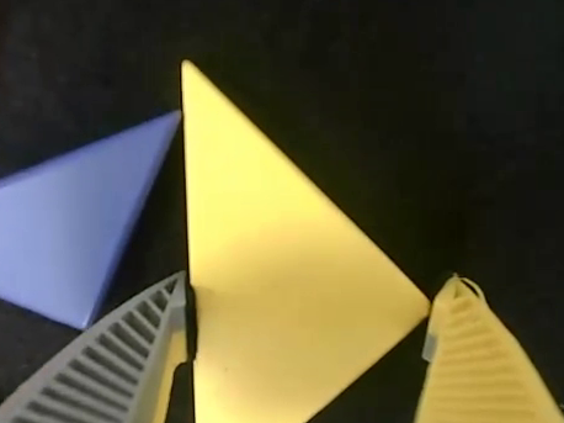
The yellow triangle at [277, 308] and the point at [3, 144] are 7cm apart.
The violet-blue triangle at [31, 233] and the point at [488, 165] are 9cm apart.
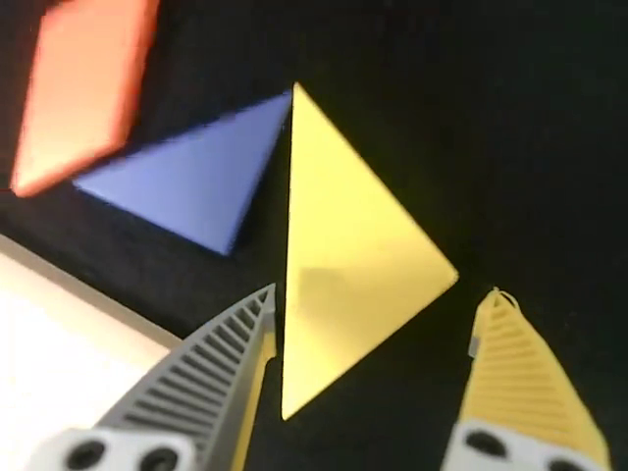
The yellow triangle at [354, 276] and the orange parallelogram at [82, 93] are 9cm apart.
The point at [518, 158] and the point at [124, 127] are 11cm apart.
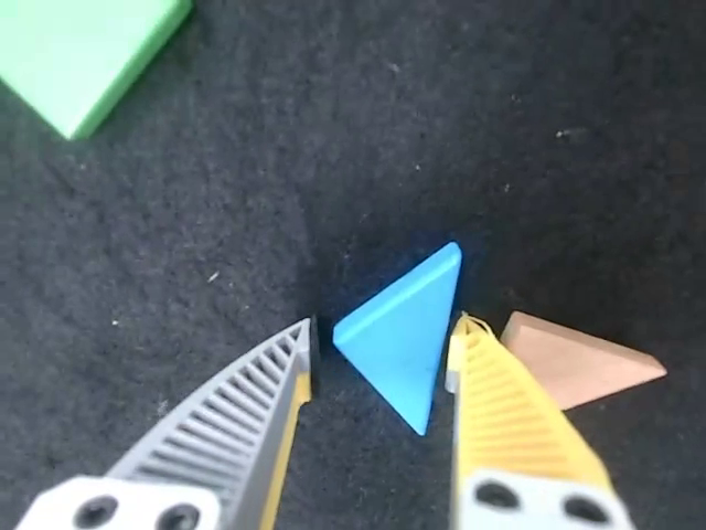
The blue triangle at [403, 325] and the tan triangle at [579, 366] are 4cm apart.
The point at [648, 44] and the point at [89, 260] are 12cm apart.
